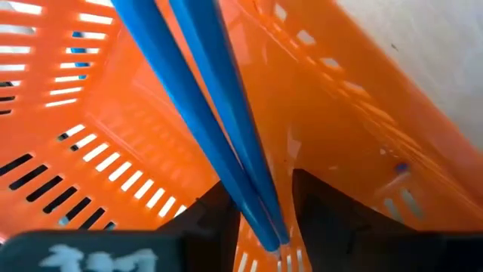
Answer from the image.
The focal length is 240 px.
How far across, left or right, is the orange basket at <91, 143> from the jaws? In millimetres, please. 109 millimetres left, more or less.
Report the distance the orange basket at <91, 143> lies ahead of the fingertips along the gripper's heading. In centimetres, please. About 5 centimetres.
